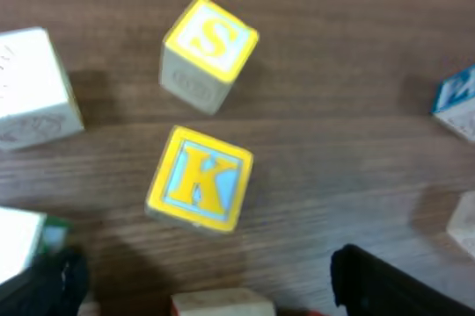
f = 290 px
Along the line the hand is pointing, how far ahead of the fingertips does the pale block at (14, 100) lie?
0.8 inches
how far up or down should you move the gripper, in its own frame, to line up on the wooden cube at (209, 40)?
2.5 inches up
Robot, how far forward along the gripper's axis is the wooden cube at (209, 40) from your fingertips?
2.1 inches
